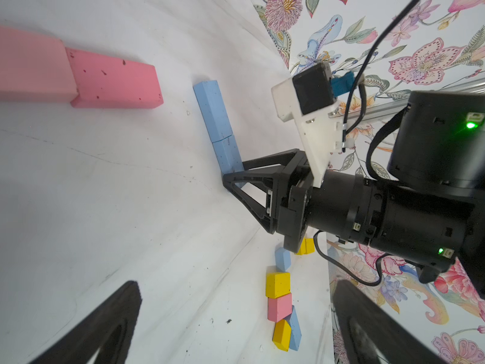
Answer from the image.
**Give the lateral move that would center the gripper on the blue block at pixel (229, 153).**
left: 1.0 cm

**In the wrist camera's image, what's the vertical gap between the blue block at pixel (229, 153) and the gripper's pointing direction?**
up: 0.4 cm

**After a 7 cm push forward along its pointing axis, is the end effector still shy of the blue block at pixel (229, 153)? Write 1 for yes and 0 for no.**
1

